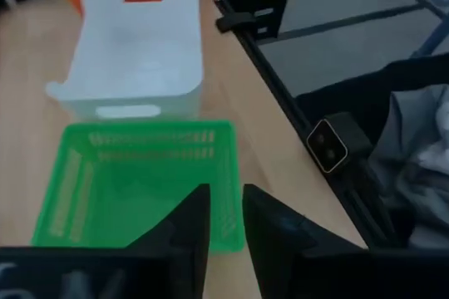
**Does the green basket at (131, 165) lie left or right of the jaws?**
Left.

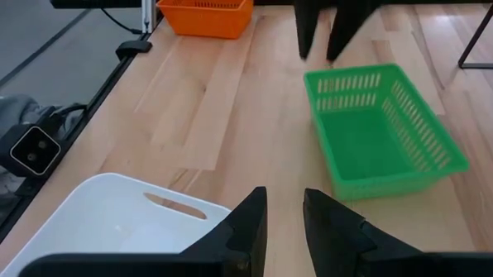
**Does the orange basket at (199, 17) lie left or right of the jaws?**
Left.

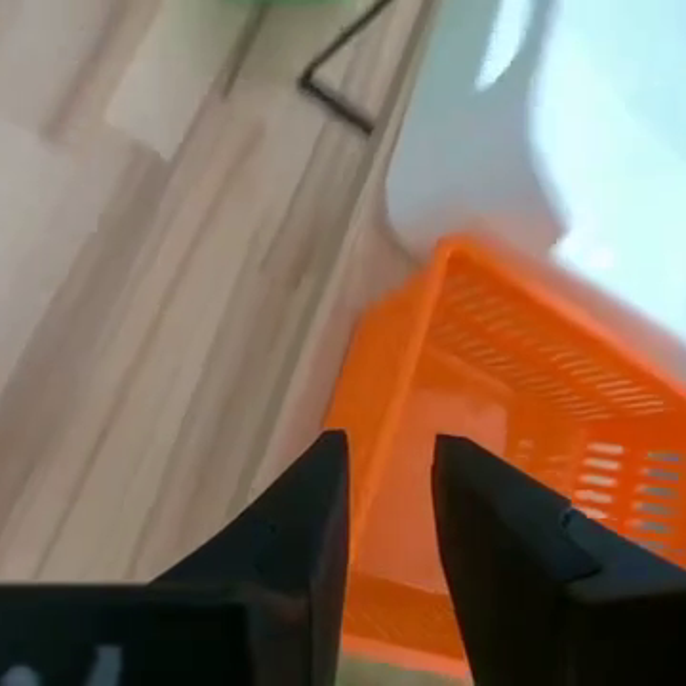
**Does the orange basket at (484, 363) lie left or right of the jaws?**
Right.

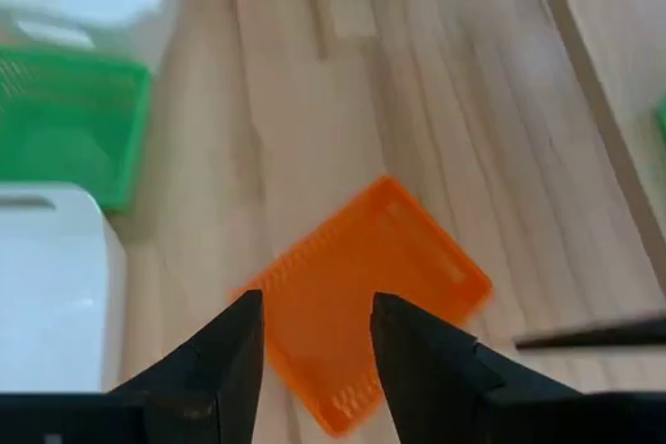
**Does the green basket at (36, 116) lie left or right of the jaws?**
Left.

